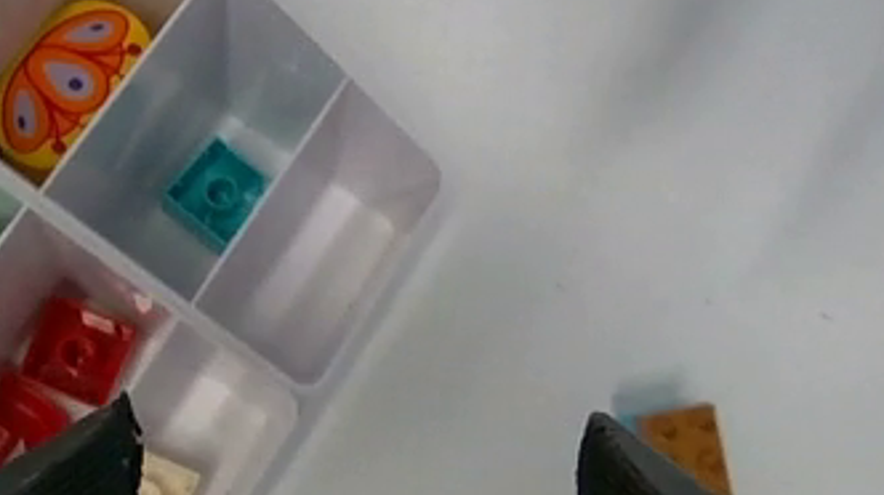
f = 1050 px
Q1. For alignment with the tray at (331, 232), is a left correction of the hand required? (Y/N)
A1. Y.

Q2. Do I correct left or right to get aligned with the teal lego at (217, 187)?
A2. Left.

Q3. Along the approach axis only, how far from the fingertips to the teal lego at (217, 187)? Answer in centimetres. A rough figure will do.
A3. Around 21 cm.

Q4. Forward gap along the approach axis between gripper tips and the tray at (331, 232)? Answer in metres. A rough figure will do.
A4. Around 0.21 m.

